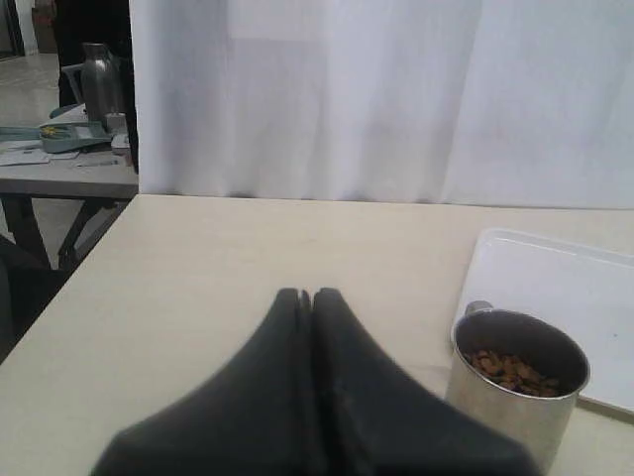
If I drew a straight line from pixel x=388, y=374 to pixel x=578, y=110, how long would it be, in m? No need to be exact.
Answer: 0.66 m
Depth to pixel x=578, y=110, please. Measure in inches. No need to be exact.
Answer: 25 in
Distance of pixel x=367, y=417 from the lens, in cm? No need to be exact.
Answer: 6 cm
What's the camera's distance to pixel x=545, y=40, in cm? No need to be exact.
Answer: 59 cm
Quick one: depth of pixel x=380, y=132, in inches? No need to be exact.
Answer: 25 in
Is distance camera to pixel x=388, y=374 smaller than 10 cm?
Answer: Yes
